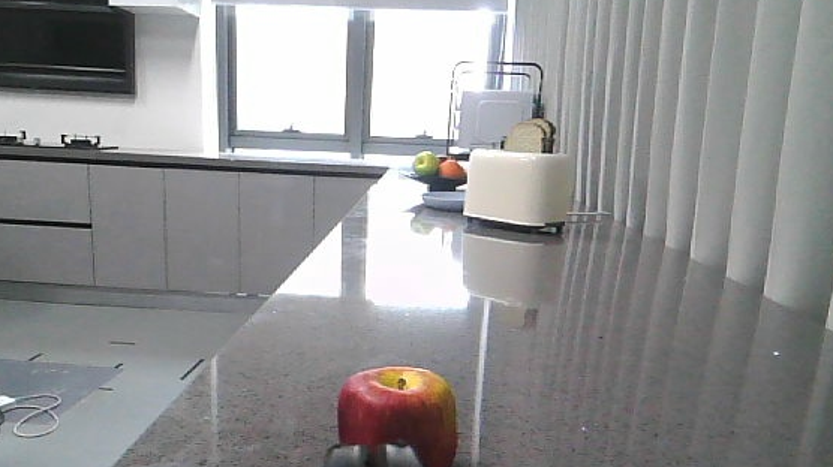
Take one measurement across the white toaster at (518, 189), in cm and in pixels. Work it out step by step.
True span ≈ 23.8 cm
Edges: (464, 186), (570, 192)
Apparent span = √((570 - 464)² + (192 - 186)²) = 106 px
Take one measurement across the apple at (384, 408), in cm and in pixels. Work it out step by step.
True span ≈ 7.3 cm
Edges: (339, 393), (457, 432)
Apparent span = √((457 - 339)² + (432 - 393)²) = 124 px
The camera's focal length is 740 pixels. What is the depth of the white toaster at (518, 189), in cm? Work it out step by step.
Distance = focal length · true span / apparent span = 740 · 23.8 / 106 = 166.2 cm
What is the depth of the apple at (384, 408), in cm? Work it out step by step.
Distance = focal length · true span / apparent span = 740 · 7.3 / 124 = 43.6 cm
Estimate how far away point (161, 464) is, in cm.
44.8
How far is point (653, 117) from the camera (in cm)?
169.9
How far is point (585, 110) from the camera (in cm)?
229.6
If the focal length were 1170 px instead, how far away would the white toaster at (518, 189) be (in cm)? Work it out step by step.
Distance = focal length · true span / apparent span = 1170 · 23.8 / 106 = 262.7 cm
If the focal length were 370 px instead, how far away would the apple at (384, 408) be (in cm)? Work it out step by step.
Distance = focal length · true span / apparent span = 370 · 7.3 / 124 = 21.8 cm
